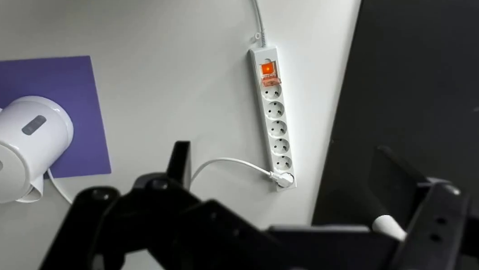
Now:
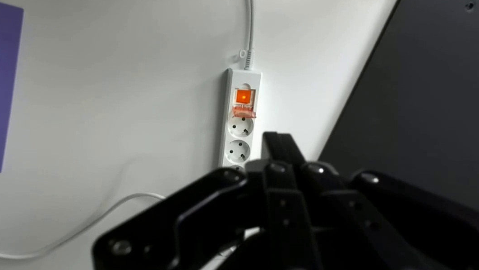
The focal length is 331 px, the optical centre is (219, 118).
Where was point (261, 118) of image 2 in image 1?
[285, 81]
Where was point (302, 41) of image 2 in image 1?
[302, 9]
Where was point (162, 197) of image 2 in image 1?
[231, 159]
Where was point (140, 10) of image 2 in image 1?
[171, 27]
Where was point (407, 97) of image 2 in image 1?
[402, 27]
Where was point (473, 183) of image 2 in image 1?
[478, 79]
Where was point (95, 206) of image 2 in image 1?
hidden
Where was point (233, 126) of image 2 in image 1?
[266, 92]
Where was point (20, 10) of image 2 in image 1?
[87, 57]
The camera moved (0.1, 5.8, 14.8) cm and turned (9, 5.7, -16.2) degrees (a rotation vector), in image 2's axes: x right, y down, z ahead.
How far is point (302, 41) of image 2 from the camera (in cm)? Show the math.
Same point in image 1: (302, 9)
Lens distortion: small
Without the rotation = (302, 9) rotated by (-9, -5.7, 16.2) degrees = (284, 87)
Parallax in y = 87 - 41 = 46 px
Pixels from centre = 87 - 118 = -31 px
Depth = (focal length * move down - pixels from centre * move ahead) / parallax = (331 * 5.8 - (-31) * 14.8) / 46 = (1919.8 - (-458.8)) / 46 = 2378.6 / 46 = 51.7 cm
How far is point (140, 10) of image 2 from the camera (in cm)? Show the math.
Same point in image 1: (171, 27)
Lens distortion: small
Without the rotation = (171, 27) rotated by (-9, -5.7, 16.2) degrees = (159, 65)
Parallax in y = 65 - 10 = 55 px
Pixels from centre = 65 - 118 = -53 px
Depth = (focal length * move down - pixels from centre * move ahead) / parallax = (331 * 5.8 - (-53) * 14.8) / 55 = (1919.8 - (-784.4)) / 55 = 2704.2 / 55 = 49.2 cm
